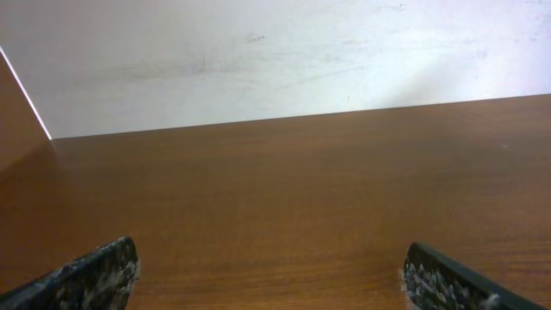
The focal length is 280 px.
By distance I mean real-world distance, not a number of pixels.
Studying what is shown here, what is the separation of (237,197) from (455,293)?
341mm

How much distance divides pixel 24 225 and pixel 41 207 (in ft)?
0.119

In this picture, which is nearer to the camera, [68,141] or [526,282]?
[526,282]

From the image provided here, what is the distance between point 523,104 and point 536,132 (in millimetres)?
131

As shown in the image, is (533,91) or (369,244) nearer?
(369,244)

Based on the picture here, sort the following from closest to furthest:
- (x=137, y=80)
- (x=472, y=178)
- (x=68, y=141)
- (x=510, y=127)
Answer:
(x=472, y=178) → (x=510, y=127) → (x=137, y=80) → (x=68, y=141)

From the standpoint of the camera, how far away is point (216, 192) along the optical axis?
0.414m

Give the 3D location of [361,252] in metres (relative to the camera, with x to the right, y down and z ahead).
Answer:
(0.090, 0.103, 0.295)

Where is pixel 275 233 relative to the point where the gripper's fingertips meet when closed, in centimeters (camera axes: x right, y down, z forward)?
(0.1, 5.9, 23.5)

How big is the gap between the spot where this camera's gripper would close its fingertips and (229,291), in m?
0.207

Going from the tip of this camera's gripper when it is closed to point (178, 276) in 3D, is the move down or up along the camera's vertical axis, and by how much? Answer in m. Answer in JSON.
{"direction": "down", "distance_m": 0.093}

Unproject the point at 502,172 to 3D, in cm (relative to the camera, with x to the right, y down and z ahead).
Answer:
(31.4, 2.4, 38.3)

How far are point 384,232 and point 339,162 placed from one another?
0.155 m

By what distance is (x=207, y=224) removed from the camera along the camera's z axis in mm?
357

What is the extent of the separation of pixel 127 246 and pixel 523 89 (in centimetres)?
78.1

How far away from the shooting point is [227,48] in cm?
55.7

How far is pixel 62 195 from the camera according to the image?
0.447 m

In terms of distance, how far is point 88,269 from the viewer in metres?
0.070

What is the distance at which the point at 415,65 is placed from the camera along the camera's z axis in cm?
56.8

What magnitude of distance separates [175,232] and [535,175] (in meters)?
0.482

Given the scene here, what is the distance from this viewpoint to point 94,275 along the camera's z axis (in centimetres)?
7.1

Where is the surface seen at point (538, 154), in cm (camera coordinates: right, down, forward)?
(39.1, -0.2, 41.2)

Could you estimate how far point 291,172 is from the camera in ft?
1.432

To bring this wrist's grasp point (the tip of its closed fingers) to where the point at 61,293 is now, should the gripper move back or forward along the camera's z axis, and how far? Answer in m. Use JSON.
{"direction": "back", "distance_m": 0.034}

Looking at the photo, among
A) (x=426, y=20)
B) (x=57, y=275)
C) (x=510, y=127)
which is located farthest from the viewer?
(x=426, y=20)

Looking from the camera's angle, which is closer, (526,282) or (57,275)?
(57,275)

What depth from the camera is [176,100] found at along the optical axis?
612 mm
